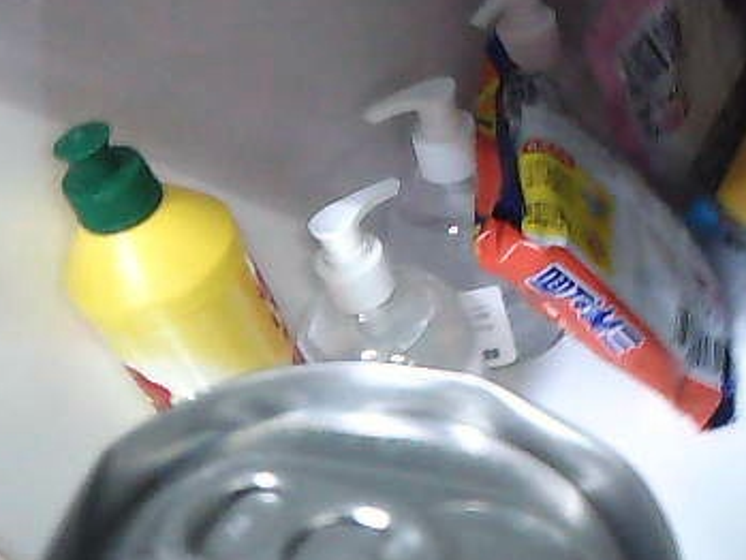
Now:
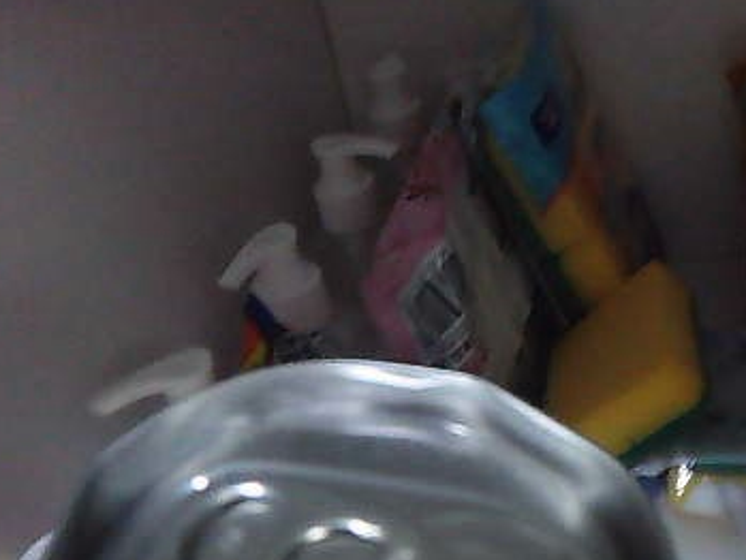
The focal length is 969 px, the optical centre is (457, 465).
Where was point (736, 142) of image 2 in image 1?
out of view
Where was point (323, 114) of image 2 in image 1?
out of view
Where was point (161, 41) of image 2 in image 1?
out of view
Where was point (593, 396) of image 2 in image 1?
out of view
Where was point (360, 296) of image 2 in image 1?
[584, 43]
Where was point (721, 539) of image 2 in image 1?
out of view
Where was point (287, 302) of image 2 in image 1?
[522, 43]
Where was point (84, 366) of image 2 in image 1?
[363, 82]
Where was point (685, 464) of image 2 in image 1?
out of view
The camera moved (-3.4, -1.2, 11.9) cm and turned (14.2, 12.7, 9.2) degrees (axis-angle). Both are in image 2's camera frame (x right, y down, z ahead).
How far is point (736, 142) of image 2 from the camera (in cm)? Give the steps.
Match in image 1: out of view, so can't triangulate
Depth by eye: about 55.0 cm
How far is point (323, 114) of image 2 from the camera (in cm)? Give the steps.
Match in image 1: out of view, so can't triangulate
Depth by eye: about 53.9 cm
